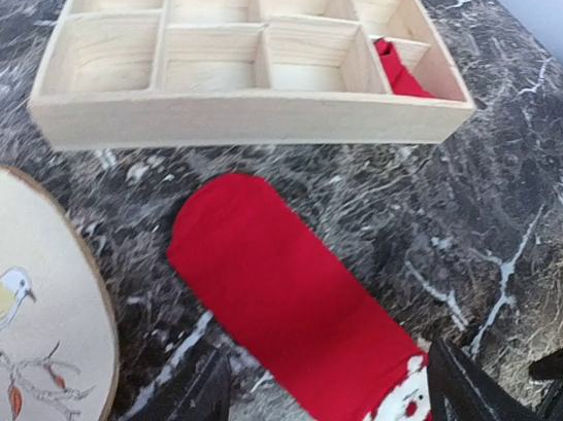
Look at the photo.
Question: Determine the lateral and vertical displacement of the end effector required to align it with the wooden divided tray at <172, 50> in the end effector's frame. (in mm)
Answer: 115 left and 73 up

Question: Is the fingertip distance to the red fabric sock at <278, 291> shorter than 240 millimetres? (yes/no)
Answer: yes

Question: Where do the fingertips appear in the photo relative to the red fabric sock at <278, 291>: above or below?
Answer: below

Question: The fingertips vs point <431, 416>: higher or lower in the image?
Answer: higher

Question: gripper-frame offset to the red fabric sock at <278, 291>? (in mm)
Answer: 27 left, 59 down and 93 forward

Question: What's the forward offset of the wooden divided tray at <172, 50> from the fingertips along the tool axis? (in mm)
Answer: 199

